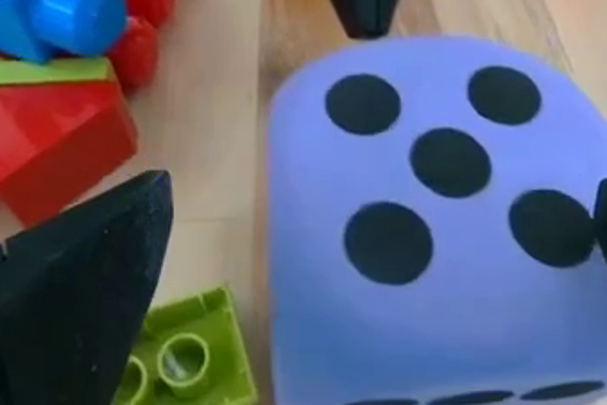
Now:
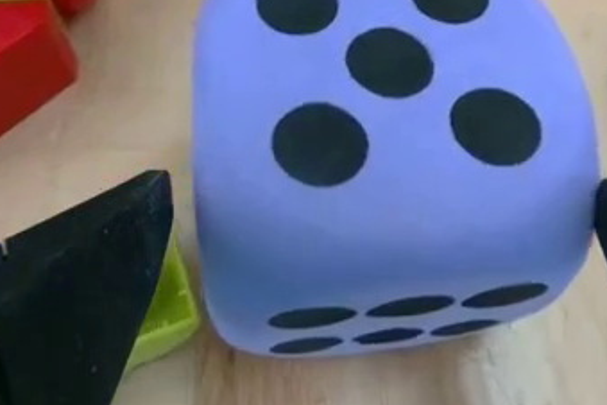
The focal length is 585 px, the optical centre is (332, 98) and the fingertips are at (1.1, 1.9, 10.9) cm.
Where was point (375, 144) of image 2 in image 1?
[439, 243]
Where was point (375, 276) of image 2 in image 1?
[442, 372]
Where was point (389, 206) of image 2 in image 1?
[451, 306]
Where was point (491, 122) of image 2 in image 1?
[548, 223]
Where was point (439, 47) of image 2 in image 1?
[496, 148]
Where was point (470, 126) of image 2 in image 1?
[527, 227]
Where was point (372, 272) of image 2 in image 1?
[440, 367]
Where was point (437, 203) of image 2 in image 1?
[501, 303]
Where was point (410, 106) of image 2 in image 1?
[471, 206]
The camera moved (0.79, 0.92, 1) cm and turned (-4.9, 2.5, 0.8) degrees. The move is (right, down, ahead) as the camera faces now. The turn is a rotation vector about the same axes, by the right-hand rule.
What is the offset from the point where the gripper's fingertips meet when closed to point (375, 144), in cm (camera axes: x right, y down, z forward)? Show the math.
In image 1: (439, 243)
Lens distortion: small
Corrected for the turn = (439, 243) rotated by (4.9, -2.5, -0.8) degrees = (413, 189)
Parallax in y = 189 - 144 = 45 px
Pixels from centre = 189 - 98 = 91 px
Depth = (focal length * move down - pixels from centre * move ahead) / parallax = (585 * 0.92 - 91 * 1) / 45 = (538.2 - 91) / 45 = 447.2 / 45 = 9.9 cm
Right of the camera = (x - centre x) * depth / focal length = (375 - 332) * 9.9 / 585 = 0.7 cm
Down from the camera = (y - centre y) * depth / focal length = (144 - 98) * 9.9 / 585 = 0.8 cm
From the fingertips = (right, down, depth) - fingertips = (0.7, 0.8, 9.9) - (1.1, 1.9, 10.9) = (-0.4, -1.1, -1.0) cm
Between the fingers? maybe
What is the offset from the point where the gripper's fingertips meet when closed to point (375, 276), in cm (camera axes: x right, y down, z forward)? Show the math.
In image 1: (442, 372)
Lens distortion: small
Corrected for the turn = (442, 372) rotated by (4.9, -2.5, -0.8) degrees = (416, 310)
Parallax in x = 416 - 375 = 41 px
Pixels from centre = 416 - 332 = 84 px
Depth = (focal length * move right - pixels from centre * move ahead) / parallax = (585 * 0.79 - 84 * 1) / 41 = (462.15 - 84) / 41 = 378.15 / 41 = 9.2 cm
Right of the camera = (x - centre x) * depth / focal length = (375 - 332) * 9.2 / 585 = 0.7 cm
Down from the camera = (y - centre y) * depth / focal length = (276 - 98) * 9.2 / 585 = 2.8 cm
From the fingertips = (right, down, depth) - fingertips = (0.7, 2.8, 9.2) - (1.1, 1.9, 10.9) = (-0.4, 0.9, -1.7) cm
Between the fingers? yes
